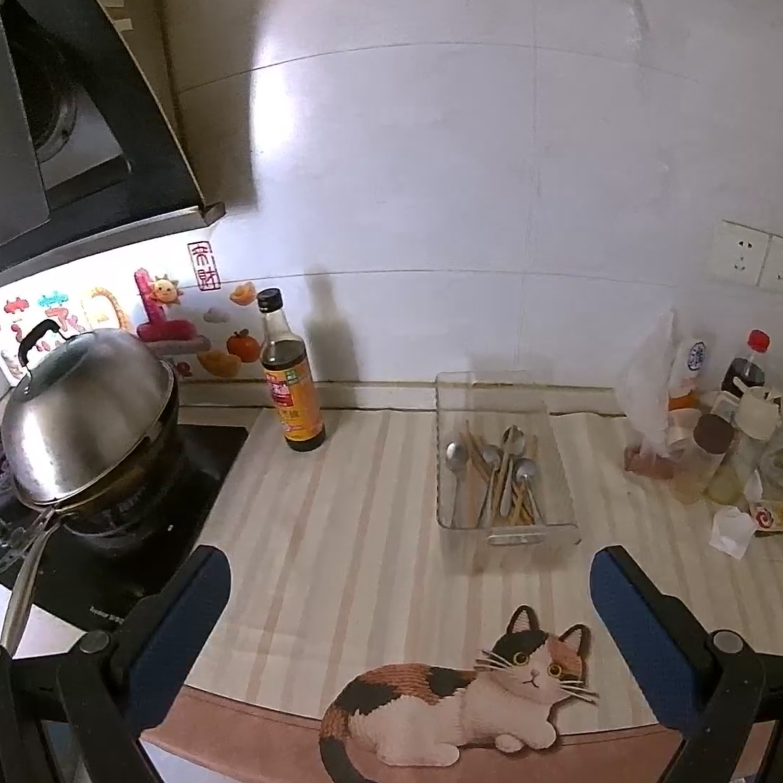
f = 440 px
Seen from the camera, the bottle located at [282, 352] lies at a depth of 50.7 cm.
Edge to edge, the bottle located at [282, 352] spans 5.5 cm.
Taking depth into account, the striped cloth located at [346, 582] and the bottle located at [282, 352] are 27.6 cm apart.
